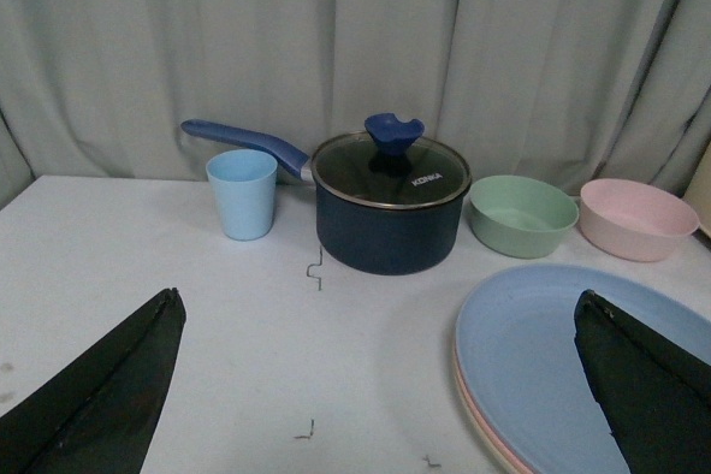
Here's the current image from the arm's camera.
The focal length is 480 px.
1. Tell me whether the plate at (x=516, y=360) is left or right of the end effector.
The answer is right.
2. The plate at (x=516, y=360) — how far ahead of the fingertips along the approach axis (inches)? A rough figure will do.
Something like 8 inches.
3. In the camera on the hand, the plate at (x=516, y=360) is how much up or down from the gripper center line (inches)? A rough figure will do.
Just 10 inches down.
